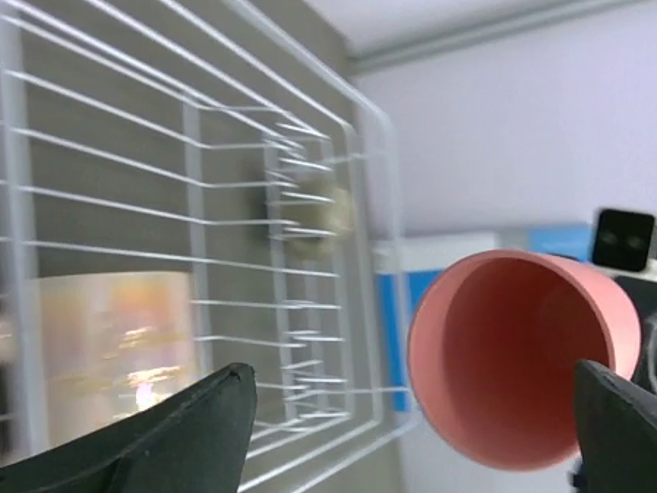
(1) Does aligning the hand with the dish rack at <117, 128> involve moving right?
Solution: Nope.
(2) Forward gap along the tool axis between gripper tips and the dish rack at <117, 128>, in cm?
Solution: 26.1 cm.
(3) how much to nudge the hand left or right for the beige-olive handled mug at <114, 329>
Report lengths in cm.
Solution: 13.3 cm left.
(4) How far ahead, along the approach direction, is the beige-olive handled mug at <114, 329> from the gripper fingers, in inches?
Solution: 2.8 in.
